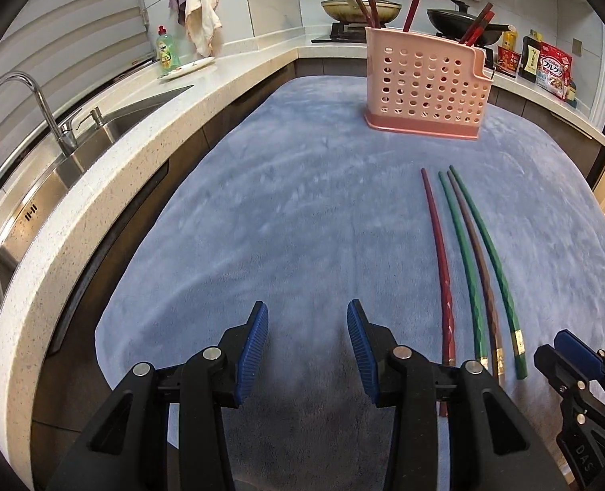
I'm trying to figure out if pixel (497, 291) or pixel (357, 402) is closer to the camera. Which?
Pixel (357, 402)
Q: distance between pixel (241, 120) and pixel (463, 130)?
About 410 millimetres
Give the range difference of pixel (241, 120) relative to pixel (223, 356).
About 371 millimetres
